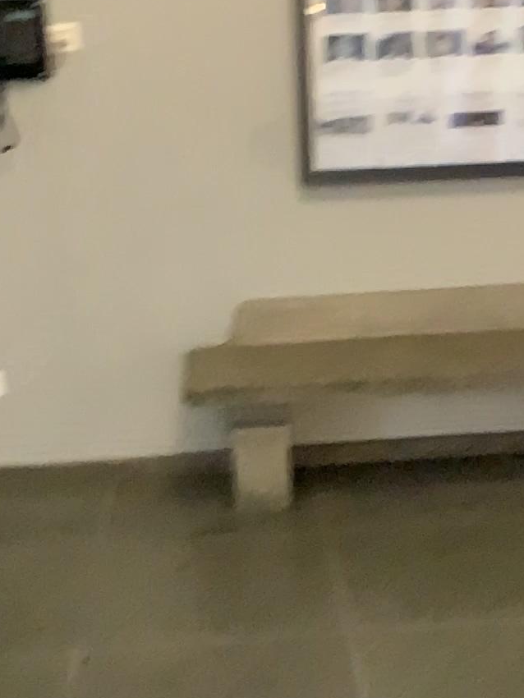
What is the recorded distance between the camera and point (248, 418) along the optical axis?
164 inches

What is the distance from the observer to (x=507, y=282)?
14.8 ft

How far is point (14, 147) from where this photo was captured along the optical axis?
4309 mm

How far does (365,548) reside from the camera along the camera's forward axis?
3.93 meters

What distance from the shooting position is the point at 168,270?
442 cm

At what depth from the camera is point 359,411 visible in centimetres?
436

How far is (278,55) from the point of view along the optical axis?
4273mm

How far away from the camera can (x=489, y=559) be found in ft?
12.4

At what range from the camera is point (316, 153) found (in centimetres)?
434
